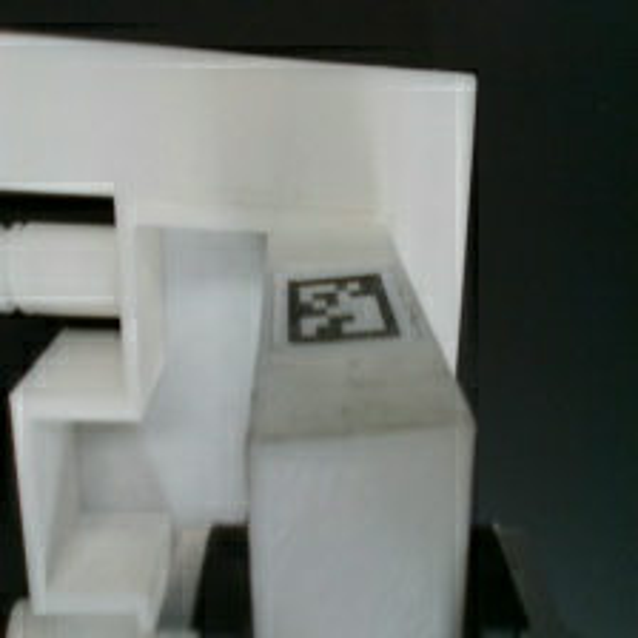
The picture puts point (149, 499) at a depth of 16 cm.
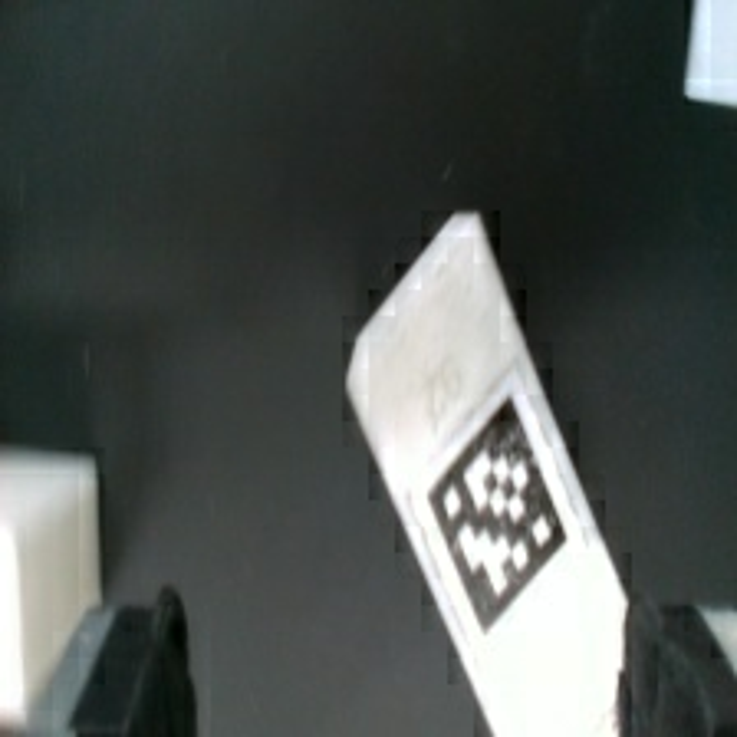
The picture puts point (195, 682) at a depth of 14 cm.
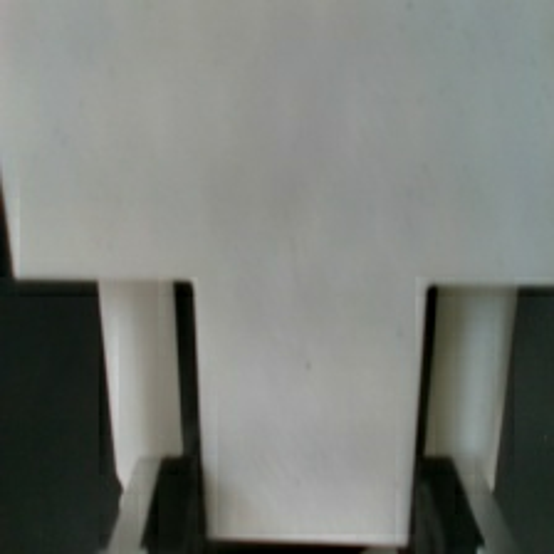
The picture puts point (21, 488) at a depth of 13 cm.
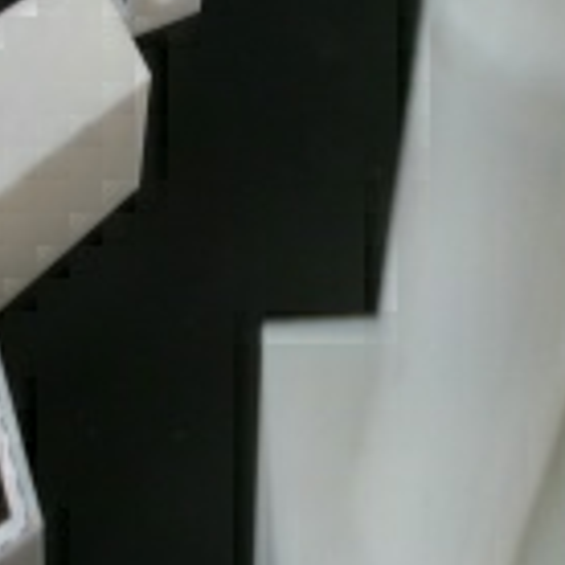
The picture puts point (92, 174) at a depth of 19 cm.
